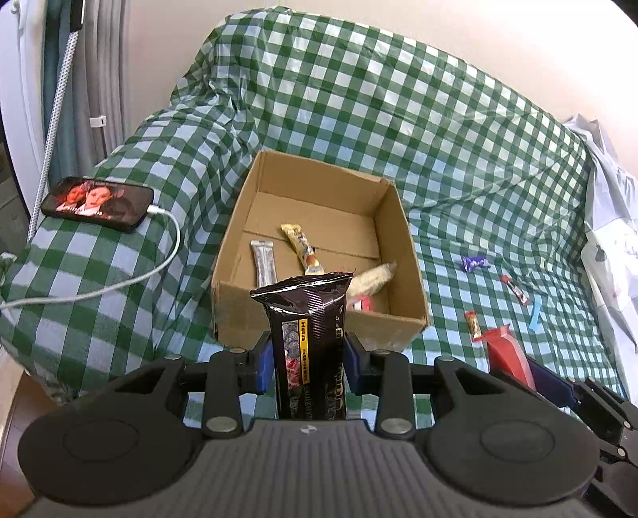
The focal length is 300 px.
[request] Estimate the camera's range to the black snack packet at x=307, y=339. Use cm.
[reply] 13.1 cm.
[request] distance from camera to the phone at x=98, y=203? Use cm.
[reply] 29.4 cm.
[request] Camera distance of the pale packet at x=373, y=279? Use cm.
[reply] 45.7 cm.
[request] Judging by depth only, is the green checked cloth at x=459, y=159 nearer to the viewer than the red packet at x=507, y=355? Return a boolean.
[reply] False
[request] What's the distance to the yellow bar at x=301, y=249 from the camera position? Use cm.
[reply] 51.0 cm.
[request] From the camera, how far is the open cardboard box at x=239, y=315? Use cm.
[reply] 35.1 cm.
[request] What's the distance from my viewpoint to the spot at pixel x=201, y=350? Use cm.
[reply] 38.9 cm.
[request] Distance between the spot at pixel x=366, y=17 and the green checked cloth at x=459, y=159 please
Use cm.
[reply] 45.5 cm.
